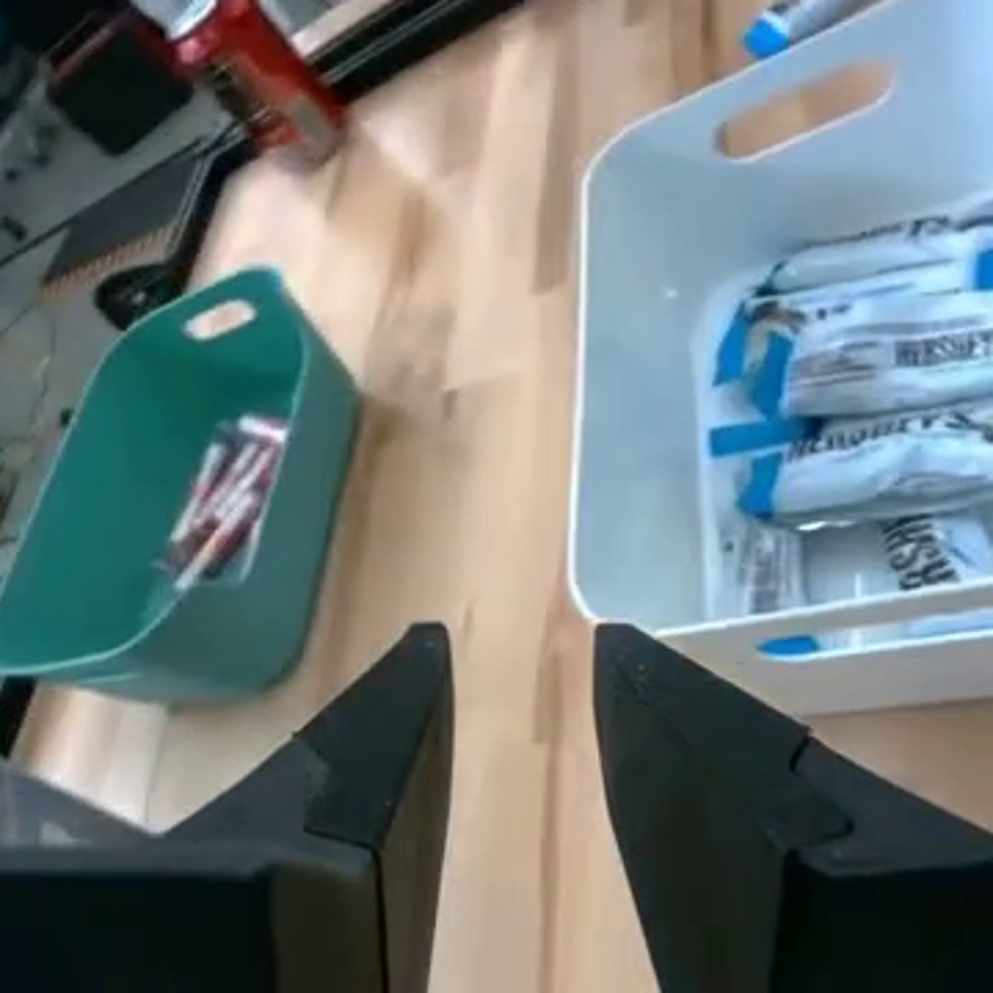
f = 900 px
The distance separating the white bin @ column 696, row 216 from the fingertips is 0.263 meters.
To line the gripper up with the green bin @ column 139, row 456, it needs to move 0.179 meters left.
Projected onto the approach axis, the distance from the fingertips to the green bin @ column 139, row 456 comes to 0.373 meters.
